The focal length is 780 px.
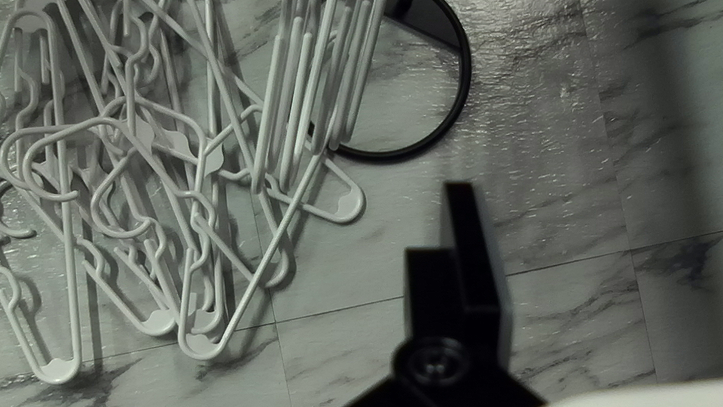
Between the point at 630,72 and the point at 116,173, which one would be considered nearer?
the point at 116,173

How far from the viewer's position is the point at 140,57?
2.089 feet

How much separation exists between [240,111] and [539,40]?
0.860 ft

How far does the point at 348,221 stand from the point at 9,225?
0.27 m

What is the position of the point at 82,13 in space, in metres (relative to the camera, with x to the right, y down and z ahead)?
(-0.223, -0.152, 0.634)

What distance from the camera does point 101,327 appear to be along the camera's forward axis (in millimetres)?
620

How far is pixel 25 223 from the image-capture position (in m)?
0.62

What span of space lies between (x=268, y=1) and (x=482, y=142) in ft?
0.70

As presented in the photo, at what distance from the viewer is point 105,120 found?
2.042 feet

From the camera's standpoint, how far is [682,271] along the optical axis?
0.67 m

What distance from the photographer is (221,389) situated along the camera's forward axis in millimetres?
626

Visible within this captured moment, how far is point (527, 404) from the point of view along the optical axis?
0.307 ft

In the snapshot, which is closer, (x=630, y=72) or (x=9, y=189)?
(x=9, y=189)

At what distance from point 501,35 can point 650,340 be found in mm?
289

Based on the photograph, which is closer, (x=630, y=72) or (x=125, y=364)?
(x=125, y=364)

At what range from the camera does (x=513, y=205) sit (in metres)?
0.66

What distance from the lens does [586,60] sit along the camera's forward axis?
678 millimetres

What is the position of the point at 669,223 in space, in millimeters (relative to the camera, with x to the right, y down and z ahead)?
(266, 17, 673)

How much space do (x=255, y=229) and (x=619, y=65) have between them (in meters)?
0.34

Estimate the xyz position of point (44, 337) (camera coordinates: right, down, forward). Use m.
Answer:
(-0.248, 0.106, 0.615)

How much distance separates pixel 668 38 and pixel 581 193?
0.526 ft
